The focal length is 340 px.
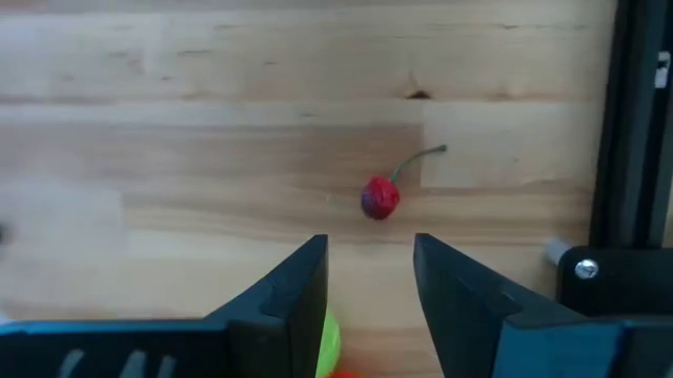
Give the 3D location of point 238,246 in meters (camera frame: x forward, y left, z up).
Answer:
(0.197, 0.061, -0.032)

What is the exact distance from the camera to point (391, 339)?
0.200 m

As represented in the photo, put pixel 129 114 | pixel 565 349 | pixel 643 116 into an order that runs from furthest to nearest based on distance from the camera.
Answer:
pixel 129 114 → pixel 643 116 → pixel 565 349

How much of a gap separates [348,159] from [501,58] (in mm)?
92

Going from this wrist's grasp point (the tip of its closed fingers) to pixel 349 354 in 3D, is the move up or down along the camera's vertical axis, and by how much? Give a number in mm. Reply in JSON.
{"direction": "down", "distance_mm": 80}

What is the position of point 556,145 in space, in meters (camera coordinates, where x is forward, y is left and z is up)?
(0.175, -0.110, 0.024)

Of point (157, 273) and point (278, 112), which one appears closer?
point (278, 112)

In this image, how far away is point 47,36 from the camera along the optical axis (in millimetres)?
185

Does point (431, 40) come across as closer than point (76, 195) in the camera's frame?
Yes

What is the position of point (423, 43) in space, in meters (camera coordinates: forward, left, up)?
(0.172, -0.040, 0.075)

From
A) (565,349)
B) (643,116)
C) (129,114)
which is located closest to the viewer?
(565,349)

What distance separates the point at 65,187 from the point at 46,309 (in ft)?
0.268

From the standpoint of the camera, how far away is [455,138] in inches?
7.02

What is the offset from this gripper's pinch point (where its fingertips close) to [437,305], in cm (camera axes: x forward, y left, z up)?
(-2.5, -1.3, -1.0)

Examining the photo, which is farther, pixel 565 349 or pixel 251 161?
pixel 251 161

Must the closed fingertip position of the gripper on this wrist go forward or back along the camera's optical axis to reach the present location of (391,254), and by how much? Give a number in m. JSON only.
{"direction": "forward", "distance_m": 0.082}

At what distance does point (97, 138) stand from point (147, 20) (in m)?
0.072

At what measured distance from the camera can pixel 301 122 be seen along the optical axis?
0.183m

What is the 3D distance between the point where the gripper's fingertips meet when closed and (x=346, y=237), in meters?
0.083

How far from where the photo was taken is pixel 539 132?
0.175m

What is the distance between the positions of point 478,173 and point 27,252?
27.2 centimetres

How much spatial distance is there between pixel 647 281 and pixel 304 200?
16.8cm

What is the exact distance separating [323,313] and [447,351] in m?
0.033

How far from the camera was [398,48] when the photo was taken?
17.3cm

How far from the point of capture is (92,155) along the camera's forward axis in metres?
0.194

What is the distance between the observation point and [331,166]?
0.186 m

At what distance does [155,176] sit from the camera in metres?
0.194
